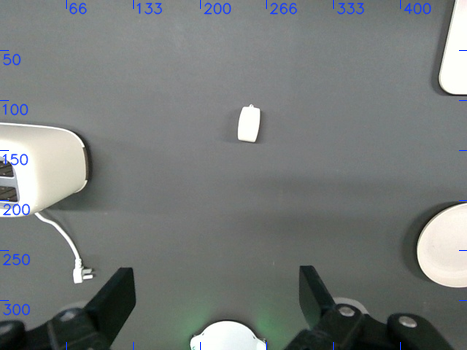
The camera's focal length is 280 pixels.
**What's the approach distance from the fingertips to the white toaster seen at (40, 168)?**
11.3 inches

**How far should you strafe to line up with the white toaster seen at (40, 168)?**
Left 11.8 inches

